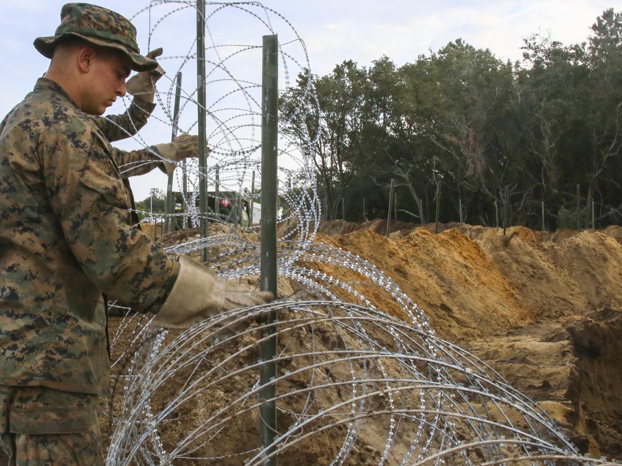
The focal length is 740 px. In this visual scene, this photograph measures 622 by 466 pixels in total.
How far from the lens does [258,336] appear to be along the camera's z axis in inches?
165

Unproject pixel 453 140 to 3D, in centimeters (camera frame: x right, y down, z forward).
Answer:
(610, -398, 3208)

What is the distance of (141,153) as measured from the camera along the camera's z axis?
14.4 ft

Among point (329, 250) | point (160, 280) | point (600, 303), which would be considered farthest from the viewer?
point (600, 303)

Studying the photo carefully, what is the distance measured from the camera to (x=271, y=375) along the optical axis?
10.1ft

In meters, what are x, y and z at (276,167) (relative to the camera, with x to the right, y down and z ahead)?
(-0.14, -0.27, 3.08)

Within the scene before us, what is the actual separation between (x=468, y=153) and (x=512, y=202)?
11.9 ft

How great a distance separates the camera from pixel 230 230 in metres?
7.04

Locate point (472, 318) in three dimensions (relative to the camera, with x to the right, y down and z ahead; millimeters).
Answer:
(2820, 1500, 13043)

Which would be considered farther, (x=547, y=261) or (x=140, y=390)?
(x=547, y=261)

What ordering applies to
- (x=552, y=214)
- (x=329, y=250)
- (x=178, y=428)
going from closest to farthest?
(x=329, y=250) < (x=178, y=428) < (x=552, y=214)

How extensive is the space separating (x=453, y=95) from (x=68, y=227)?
34.5 metres

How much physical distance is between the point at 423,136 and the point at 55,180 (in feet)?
110

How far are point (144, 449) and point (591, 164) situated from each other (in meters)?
30.3

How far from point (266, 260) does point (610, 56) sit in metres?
31.2

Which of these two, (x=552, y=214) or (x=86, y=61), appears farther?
(x=552, y=214)

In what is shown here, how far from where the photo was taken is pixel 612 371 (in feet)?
32.3

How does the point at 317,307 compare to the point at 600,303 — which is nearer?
the point at 317,307

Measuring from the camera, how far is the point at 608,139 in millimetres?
29923

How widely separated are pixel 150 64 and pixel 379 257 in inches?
437

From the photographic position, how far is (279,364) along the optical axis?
203 inches

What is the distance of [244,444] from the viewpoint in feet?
15.0

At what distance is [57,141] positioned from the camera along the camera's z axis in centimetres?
222
